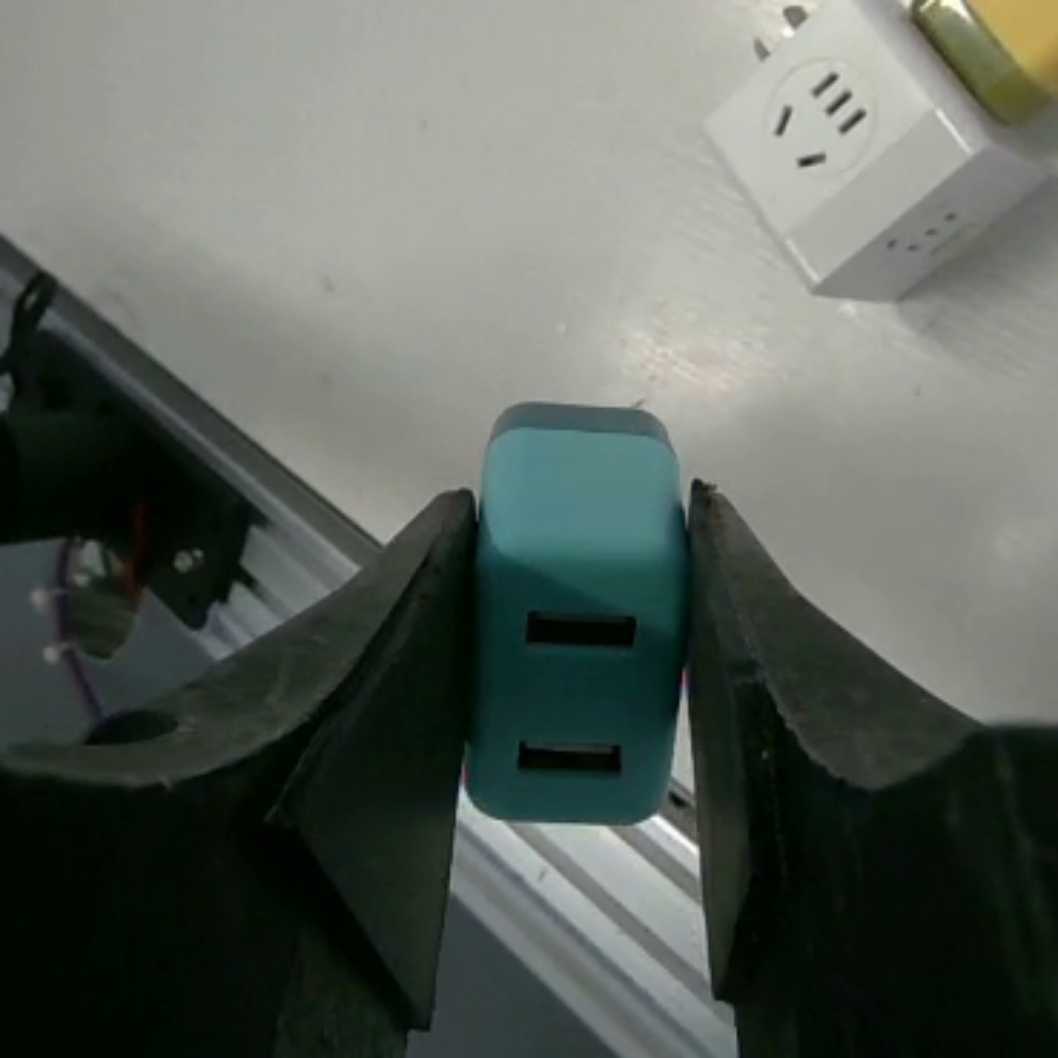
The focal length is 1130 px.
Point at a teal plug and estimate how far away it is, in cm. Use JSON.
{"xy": [583, 540], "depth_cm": 12.9}
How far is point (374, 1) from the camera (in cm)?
46.3
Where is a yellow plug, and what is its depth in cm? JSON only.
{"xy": [1036, 4], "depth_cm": 27.7}
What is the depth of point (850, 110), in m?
0.28
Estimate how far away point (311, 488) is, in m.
0.50
